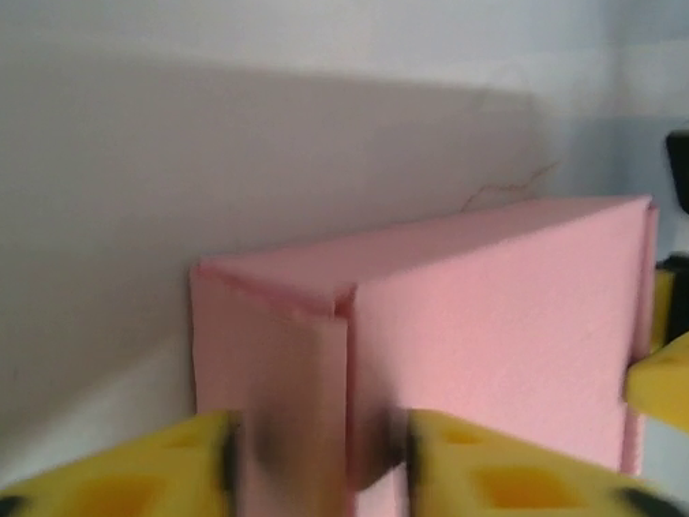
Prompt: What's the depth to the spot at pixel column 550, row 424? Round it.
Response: Roughly 15 cm.

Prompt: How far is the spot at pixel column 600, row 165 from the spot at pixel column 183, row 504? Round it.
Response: I'd say 25 cm.

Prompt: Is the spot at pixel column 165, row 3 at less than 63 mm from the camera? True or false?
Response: False.

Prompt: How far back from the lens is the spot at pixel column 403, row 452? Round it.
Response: I'd estimate 9 cm.

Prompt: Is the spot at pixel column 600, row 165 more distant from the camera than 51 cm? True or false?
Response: False.

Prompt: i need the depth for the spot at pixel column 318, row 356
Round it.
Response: Looks like 8 cm.

